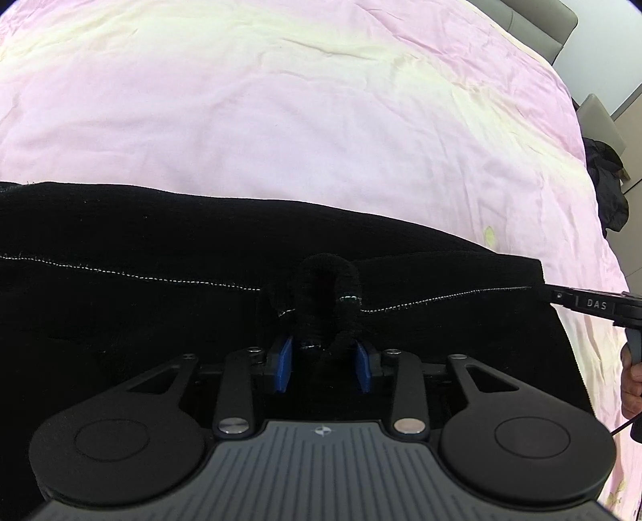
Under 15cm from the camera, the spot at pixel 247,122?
No.

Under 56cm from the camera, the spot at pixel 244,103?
Yes.

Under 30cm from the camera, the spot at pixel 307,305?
Yes.

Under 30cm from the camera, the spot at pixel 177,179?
Yes.

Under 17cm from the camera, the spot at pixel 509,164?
No.

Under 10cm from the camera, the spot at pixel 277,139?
No.

